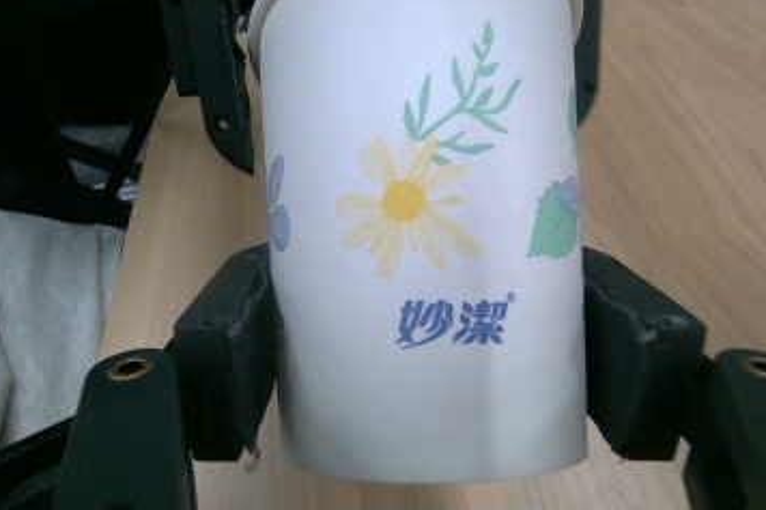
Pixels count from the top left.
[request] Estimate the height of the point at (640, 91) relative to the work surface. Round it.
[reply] approx. 0.00 m
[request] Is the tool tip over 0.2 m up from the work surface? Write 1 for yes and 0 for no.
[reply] 0
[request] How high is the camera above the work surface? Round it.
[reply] approx. 0.19 m
